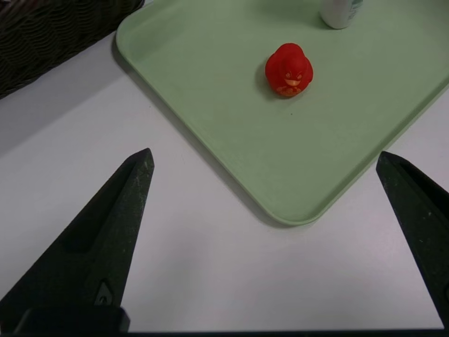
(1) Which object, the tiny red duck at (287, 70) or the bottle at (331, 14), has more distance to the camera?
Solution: The bottle.
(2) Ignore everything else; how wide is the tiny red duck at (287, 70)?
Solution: 41 millimetres.
